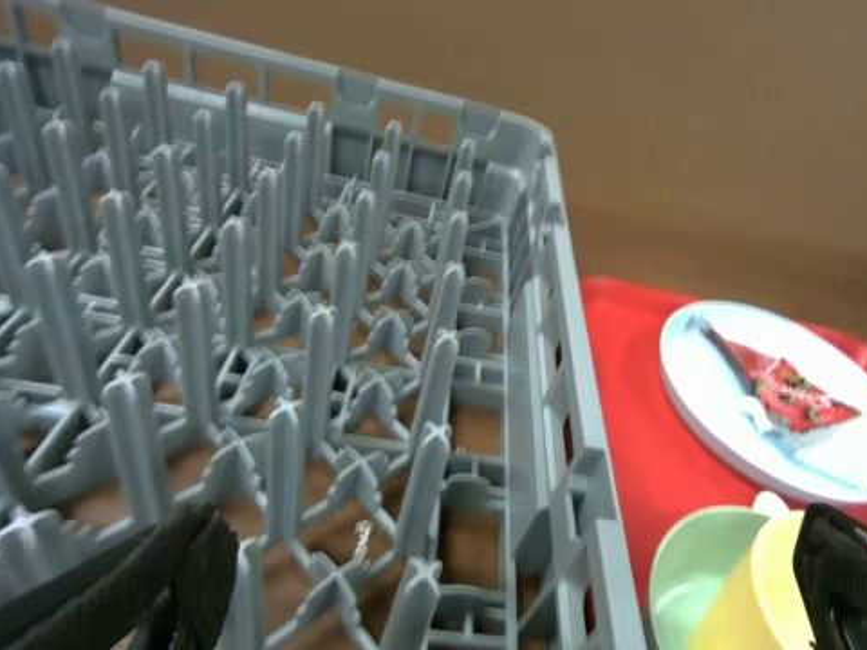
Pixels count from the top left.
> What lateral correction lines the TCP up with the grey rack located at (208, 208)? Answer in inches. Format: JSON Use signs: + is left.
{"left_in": 8.0}
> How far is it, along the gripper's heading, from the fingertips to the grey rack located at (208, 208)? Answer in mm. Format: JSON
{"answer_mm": 308}
